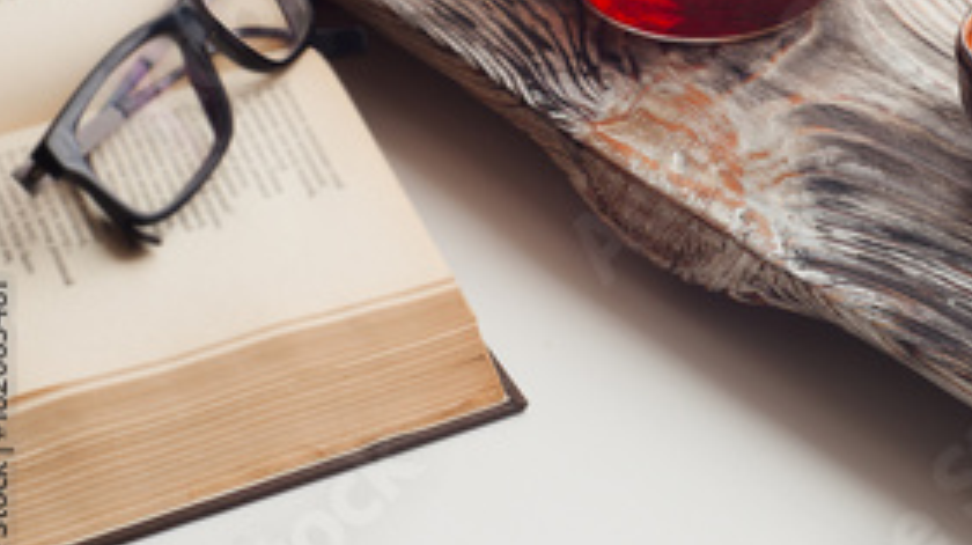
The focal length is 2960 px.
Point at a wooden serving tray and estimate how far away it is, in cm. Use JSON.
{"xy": [921, 196], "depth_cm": 80.1}
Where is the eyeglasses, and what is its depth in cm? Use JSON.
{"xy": [178, 81], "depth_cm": 84.1}
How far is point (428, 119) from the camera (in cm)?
87.6
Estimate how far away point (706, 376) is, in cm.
79.3
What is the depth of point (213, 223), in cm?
79.7
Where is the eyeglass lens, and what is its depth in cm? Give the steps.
Pixel: (147, 126)
Opposite edges: (140, 213), (161, 36)
Size in pixels = sqrt((161 - 140)^2 + (213 - 36)^2) = 178 px
Physical size ≈ 5.0 cm
Depth = focal length * physical size / size in pixels = 2960 * 5.0 / 178 = 83.1 cm
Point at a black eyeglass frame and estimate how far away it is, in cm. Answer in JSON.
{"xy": [199, 74], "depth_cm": 83.8}
